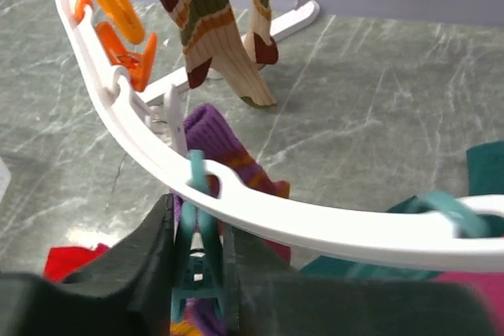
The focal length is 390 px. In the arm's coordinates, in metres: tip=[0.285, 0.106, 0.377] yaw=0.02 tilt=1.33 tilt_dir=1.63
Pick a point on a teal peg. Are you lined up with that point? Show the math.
Teal peg: at (198, 269)
Spot straight below the gripper: (200, 205)
Offset right in the picture ≈ 0.003 m
Offset up in the picture ≈ -0.027 m
Picture right, in the arm's axes = (cos(yaw), sin(yaw)) = (cos(0.02), sin(0.02)) = (1.000, 0.020)
Picture up, in the arm's axes = (-sin(yaw), cos(yaw)) = (-0.020, 1.000)
Move = offset right × picture right + offset up × picture up = 0.003 × (1.000, 0.020) + (-0.027) × (-0.020, 1.000) = (0.004, -0.027) m
Target = tip + move = (0.285, 0.106) + (0.004, -0.027) = (0.289, 0.079) m
Distance to move = √(0.004² + (-0.027)²) = 0.027 m
Lined up (within 0.02 m)? 0.027 ≥ 0.02, so no
